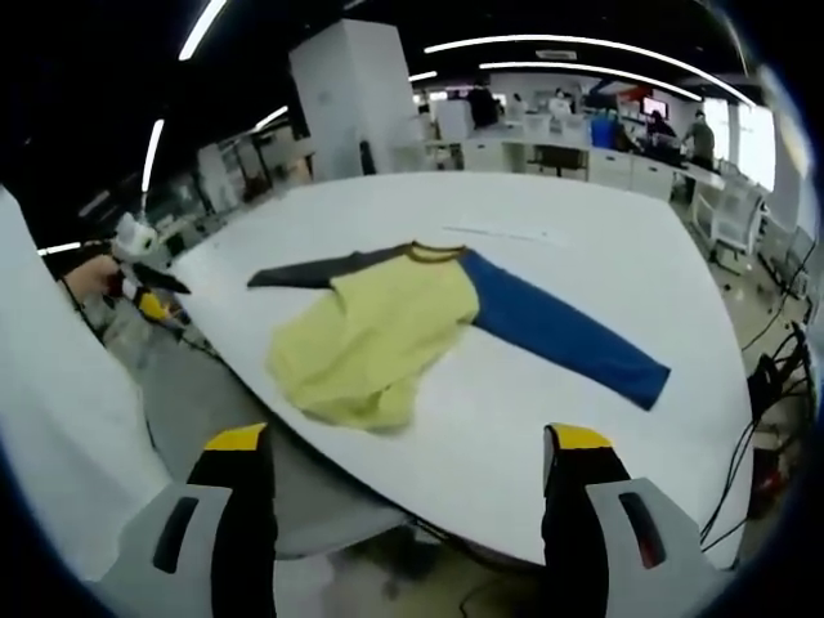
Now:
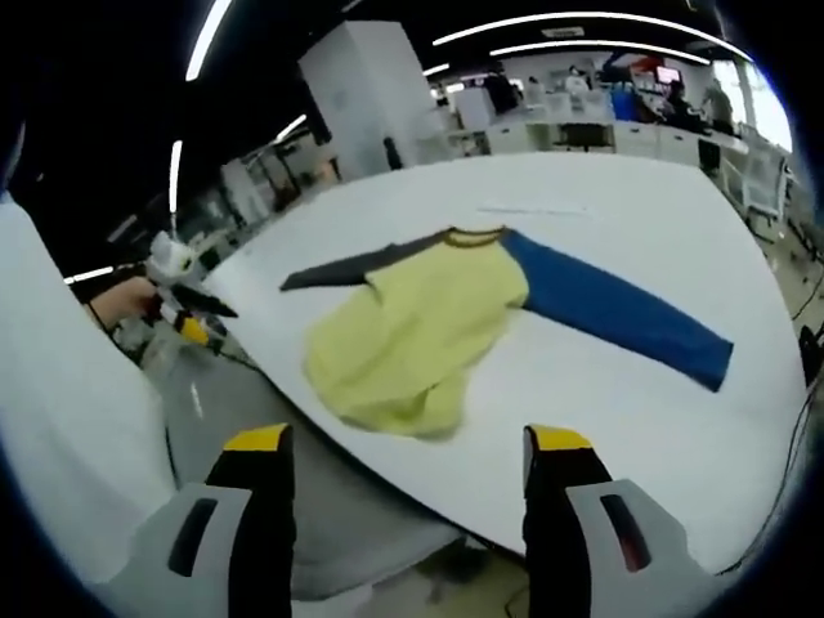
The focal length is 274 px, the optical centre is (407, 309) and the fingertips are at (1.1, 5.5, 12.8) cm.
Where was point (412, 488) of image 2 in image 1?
[367, 477]
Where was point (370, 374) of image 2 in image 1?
[330, 375]
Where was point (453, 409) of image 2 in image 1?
[403, 410]
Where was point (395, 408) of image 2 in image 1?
[351, 405]
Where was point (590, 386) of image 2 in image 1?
[528, 398]
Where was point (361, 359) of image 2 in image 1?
[322, 360]
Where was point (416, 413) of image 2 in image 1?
[370, 411]
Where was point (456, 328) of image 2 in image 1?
[410, 339]
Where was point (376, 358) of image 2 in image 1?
[337, 361]
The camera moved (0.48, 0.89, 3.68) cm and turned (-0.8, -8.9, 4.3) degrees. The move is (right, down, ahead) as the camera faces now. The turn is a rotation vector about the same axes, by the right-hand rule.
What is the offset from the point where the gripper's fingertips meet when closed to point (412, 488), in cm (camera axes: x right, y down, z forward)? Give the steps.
Match in image 1: (367, 477)
Lens distortion: large, but it mostly cancels out here
Without the rotation = (367, 477) rotated by (0.8, 8.9, -4.3) degrees = (422, 472)
Shift in y = 472 - 488 = -16 px
Pixels from centre = 472 - 309 = 163 px
Depth = (focal length * move down - pixels from centre * move ahead) / shift = (274 * 0.89 - 163 * 3.68) / (-16) = (243.86 - 599.84) / (-16) = -355.98 / (-16) = 22.2 cm
Right of the camera ≈ 0.5 cm
Down from the camera ≈ 17.2 cm
Offset = (right, down, depth) - fingertips = (0.5, 17.2, 22.2) - (1.1, 5.5, 12.8) = (-0.6, 11.7, 9.4) cm
If I closed now, would that point be between the fingertips? no
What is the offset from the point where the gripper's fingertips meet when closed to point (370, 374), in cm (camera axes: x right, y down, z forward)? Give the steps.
Match in image 1: (330, 375)
Lens distortion: small
Without the rotation = (330, 375) rotated by (0.8, 8.9, -4.3) degrees = (379, 373)
Shift in x = 379 - 370 = 9 px, too small to triangulate
Depth ≈ 34.8 cm
Right of the camera ≈ -4.9 cm
Down from the camera ≈ 8.4 cm
Offset = (right, down, depth) - fingertips = (-4.9, 8.4, 34.8) - (1.1, 5.5, 12.8) = (-6.0, 2.9, 22.0) cm
If I closed now, would that point be between the fingertips? no
